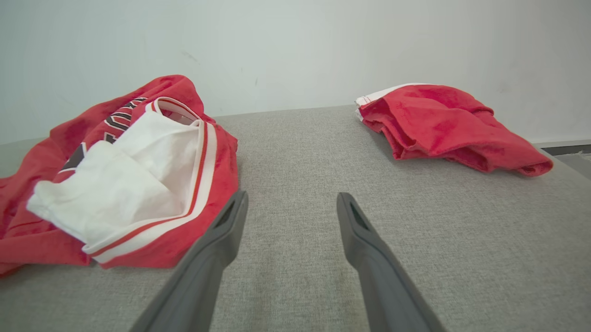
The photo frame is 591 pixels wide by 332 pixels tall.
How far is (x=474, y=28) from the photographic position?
57.3 cm

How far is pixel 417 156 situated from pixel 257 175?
0.161 metres

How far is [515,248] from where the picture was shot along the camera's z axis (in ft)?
0.530

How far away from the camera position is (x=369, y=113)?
29.6 cm

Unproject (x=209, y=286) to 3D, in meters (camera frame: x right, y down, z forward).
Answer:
(-0.027, 0.039, 0.072)

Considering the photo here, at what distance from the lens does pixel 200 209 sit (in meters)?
0.186

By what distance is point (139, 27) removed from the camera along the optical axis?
543 mm

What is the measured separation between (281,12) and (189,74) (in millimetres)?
291

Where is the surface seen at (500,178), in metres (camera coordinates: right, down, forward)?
(0.206, 0.013, 0.220)

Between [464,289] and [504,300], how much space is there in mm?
24

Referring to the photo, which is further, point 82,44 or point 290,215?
point 82,44

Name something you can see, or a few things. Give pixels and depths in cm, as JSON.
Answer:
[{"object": "jersey", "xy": [222, 161], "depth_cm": 20.6}]

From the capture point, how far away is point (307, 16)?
548 millimetres

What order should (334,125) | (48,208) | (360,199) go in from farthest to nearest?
(334,125) → (360,199) → (48,208)

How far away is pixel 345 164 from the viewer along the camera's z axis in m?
0.243

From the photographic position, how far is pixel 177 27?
54.9cm

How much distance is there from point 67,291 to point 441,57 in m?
0.826

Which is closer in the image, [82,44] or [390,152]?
[390,152]
